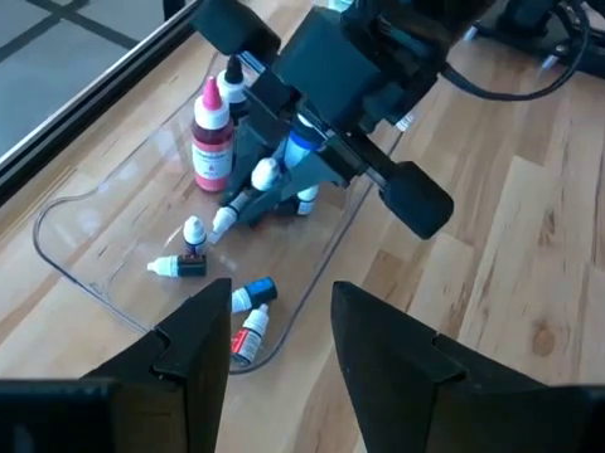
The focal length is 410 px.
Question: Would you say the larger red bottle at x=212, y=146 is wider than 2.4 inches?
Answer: No

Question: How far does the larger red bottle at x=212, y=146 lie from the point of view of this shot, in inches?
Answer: 13.4

